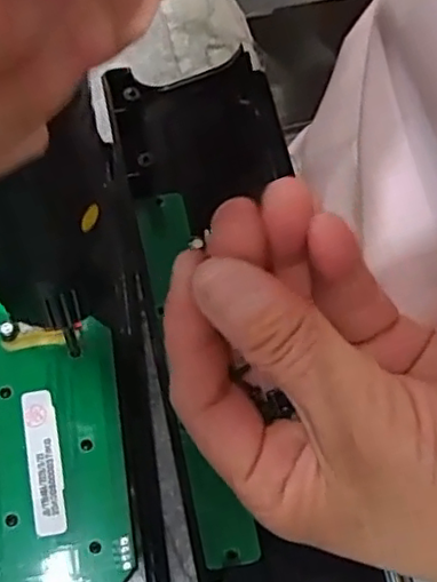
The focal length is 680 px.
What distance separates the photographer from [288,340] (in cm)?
15.6

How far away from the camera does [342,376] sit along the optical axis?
0.154 metres

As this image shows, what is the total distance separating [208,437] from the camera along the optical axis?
0.576 ft

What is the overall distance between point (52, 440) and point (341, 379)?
4.45 inches

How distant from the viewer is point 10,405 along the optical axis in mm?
228

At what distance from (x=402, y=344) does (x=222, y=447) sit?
2.22 inches

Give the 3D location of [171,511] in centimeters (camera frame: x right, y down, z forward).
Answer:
(-1.7, 7.7, 22.7)

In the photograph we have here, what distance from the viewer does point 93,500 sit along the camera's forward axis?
21.7cm

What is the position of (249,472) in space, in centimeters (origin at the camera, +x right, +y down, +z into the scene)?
(0.8, 4.9, 17.6)

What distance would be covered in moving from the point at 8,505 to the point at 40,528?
1.3cm

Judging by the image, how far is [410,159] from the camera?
0.210 m

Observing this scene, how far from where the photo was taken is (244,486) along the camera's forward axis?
17.7 cm

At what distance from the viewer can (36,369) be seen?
0.765ft

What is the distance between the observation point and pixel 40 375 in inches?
9.16

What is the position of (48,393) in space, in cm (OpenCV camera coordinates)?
(-5.9, 3.7, 23.1)

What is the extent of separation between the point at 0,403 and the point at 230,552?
93 mm
